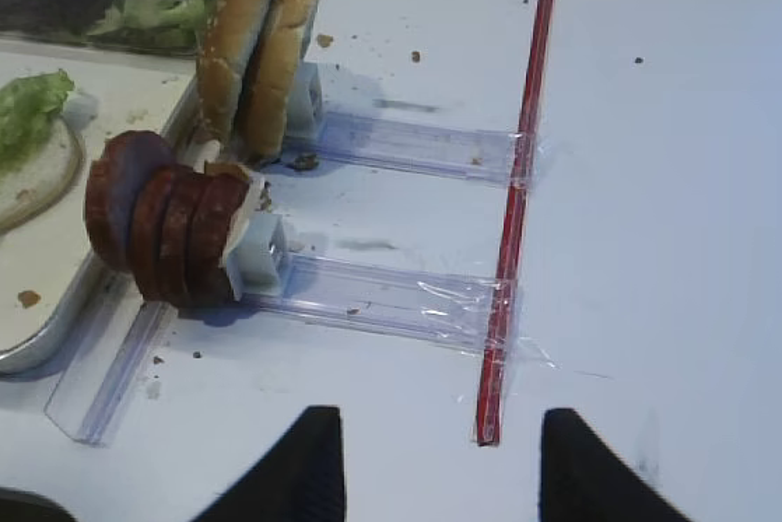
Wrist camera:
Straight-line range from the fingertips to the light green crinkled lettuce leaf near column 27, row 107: 35.6 cm.
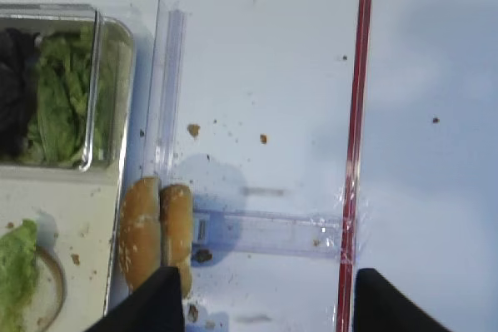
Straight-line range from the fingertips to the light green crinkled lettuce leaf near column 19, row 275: 29.6 cm.
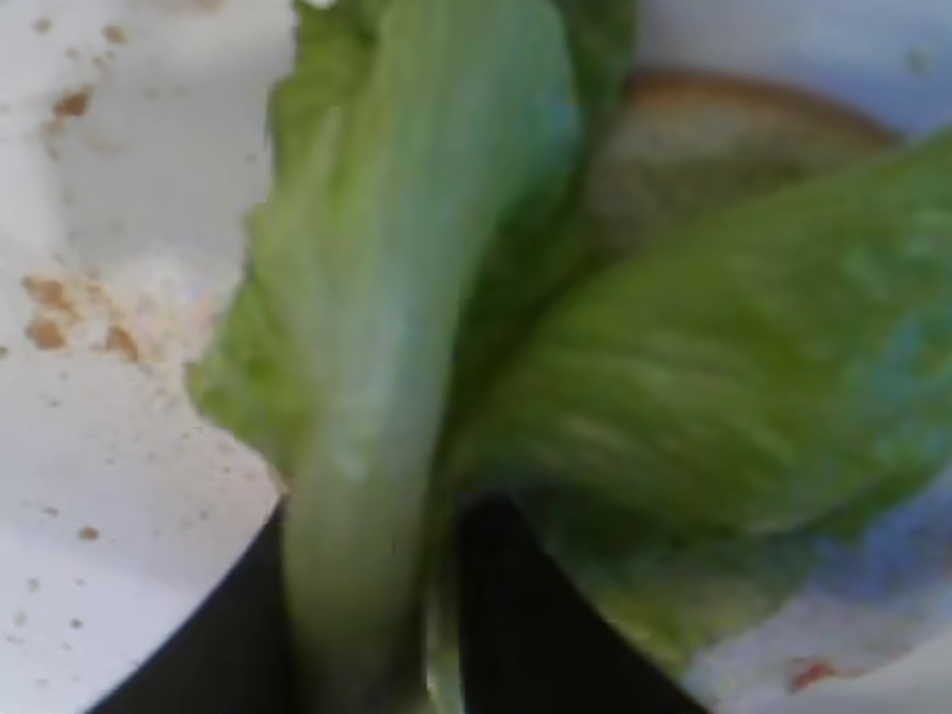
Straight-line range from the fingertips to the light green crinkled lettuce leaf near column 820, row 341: 5.6 cm.
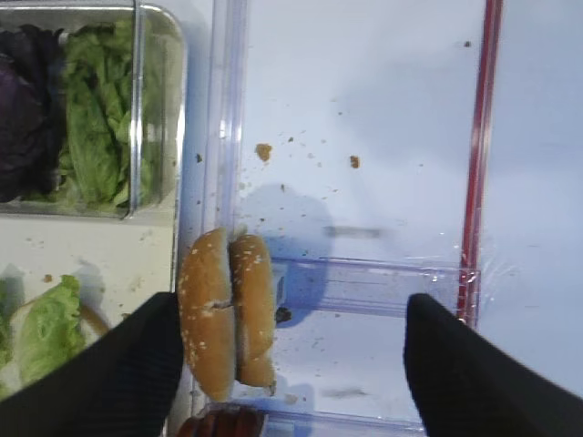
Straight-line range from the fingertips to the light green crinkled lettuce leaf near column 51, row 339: 24.4 cm.
